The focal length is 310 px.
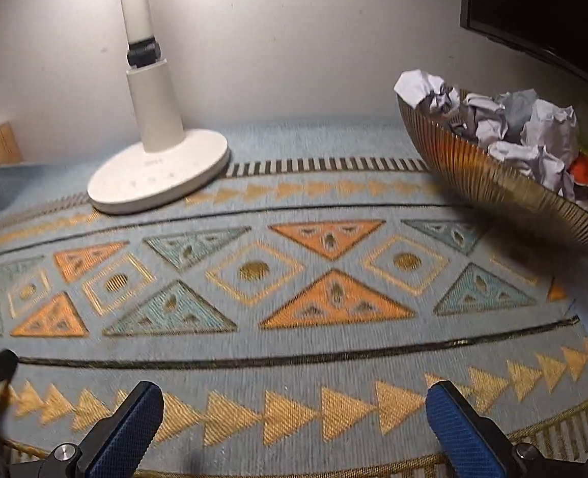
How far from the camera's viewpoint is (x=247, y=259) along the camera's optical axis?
0.197 metres

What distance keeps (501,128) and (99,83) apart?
0.491 m

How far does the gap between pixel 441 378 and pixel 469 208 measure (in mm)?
160

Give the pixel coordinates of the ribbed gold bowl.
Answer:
(483, 183)

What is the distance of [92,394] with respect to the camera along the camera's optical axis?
0.127 metres

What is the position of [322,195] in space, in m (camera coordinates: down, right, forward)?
(-0.035, 0.022, 0.248)

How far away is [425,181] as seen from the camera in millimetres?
263

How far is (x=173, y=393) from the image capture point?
0.422ft

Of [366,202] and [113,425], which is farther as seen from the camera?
[366,202]

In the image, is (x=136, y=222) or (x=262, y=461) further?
(x=136, y=222)

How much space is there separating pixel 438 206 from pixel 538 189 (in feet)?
0.309

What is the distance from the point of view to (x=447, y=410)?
81 millimetres

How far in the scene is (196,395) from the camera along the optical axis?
127 mm

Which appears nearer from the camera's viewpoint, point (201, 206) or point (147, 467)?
point (147, 467)

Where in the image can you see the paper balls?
(524, 137)

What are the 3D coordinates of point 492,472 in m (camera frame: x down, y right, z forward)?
(0.055, 0.050, 0.049)

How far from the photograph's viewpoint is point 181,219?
0.791 ft

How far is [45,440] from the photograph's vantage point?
10.1 cm

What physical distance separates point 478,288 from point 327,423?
0.120 metres
